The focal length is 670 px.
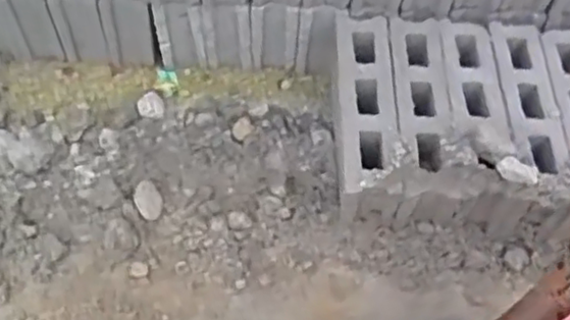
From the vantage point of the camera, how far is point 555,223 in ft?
4.088

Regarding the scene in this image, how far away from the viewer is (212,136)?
1.396 metres

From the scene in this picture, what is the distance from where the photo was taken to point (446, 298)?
1.259 metres

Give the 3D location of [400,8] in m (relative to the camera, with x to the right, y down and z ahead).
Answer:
(0.231, -0.303, 1.348)

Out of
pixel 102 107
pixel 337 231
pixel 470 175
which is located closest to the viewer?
pixel 470 175

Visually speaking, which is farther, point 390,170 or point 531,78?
point 531,78

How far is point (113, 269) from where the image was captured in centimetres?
125.1

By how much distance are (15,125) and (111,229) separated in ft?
1.165

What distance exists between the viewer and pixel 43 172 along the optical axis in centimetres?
131.9

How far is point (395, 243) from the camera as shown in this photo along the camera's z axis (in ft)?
4.118

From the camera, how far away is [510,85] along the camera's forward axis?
4.206ft

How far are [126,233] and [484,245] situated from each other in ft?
2.185

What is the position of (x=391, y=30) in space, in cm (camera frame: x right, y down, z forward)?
(21.2, -26.0, 135.0)

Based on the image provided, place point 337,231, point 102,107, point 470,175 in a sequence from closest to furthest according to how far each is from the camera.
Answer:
point 470,175
point 337,231
point 102,107

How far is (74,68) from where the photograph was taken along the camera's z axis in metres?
1.524

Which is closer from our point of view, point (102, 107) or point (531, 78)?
point (531, 78)

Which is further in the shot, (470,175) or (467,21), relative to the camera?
(467,21)

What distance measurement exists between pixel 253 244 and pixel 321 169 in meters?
0.194

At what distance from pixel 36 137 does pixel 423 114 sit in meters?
0.766

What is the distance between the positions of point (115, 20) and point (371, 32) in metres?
0.533

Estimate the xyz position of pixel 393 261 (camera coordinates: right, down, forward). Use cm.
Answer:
(20.3, 19.1, 126.0)

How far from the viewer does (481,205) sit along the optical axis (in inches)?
45.86

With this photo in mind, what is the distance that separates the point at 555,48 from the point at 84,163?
3.194 feet
